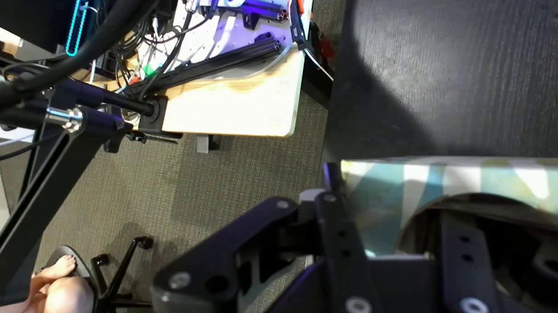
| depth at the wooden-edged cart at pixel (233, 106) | 66.2 cm |
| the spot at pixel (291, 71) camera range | 61.1 cm |
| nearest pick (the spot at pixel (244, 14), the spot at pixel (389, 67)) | the spot at pixel (389, 67) |
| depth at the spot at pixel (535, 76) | 44.2 cm |
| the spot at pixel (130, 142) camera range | 202.7 cm |
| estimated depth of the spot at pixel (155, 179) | 187.2 cm |
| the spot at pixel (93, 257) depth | 195.5 cm |
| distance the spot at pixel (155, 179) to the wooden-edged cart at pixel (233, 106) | 137.7 cm |
